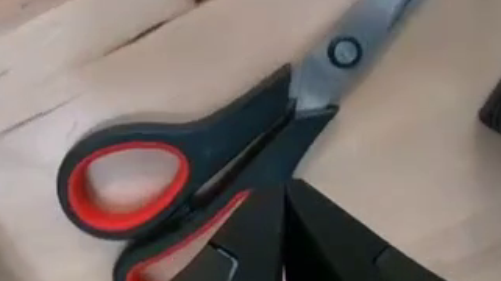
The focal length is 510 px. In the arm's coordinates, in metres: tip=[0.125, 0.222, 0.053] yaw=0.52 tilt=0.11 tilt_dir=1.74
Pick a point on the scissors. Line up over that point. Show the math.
Scissors: pixel (239, 147)
Where the gripper would land: (269, 132)
Offset right in the picture: about -0.011 m
Offset up in the picture: about -0.004 m
Picture right, in the arm's axes = (cos(yaw), sin(yaw)) = (cos(0.52), sin(0.52)) = (0.868, 0.497)
Picture up, in the arm's axes = (-sin(yaw), cos(yaw)) = (-0.497, 0.868)
Move = offset right * picture right + offset up * picture up = -0.011 * (0.868, 0.497) + (-0.004) * (-0.497, 0.868) = (-0.008, -0.009) m
New position = tip + move = (0.125, 0.222) + (-0.008, -0.009) = (0.117, 0.213) m
Length of the move = sqrt((-0.008)^2 + (-0.009)^2) = 0.012 m
Lined up before moving (within 0.02 m)? 0.012 < 0.02, so yes
